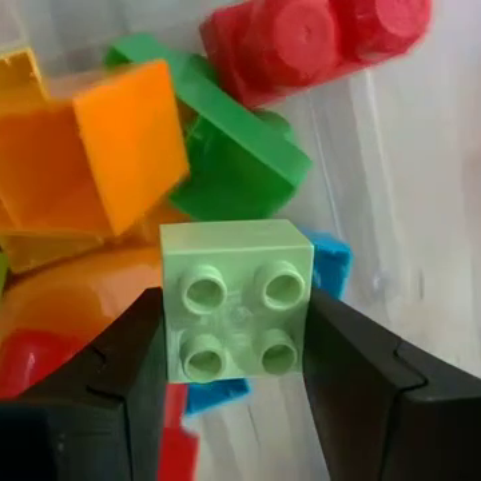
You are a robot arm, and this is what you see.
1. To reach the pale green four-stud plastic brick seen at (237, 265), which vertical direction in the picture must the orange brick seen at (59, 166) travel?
down
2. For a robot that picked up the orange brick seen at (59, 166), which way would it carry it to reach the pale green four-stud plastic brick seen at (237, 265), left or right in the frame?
right
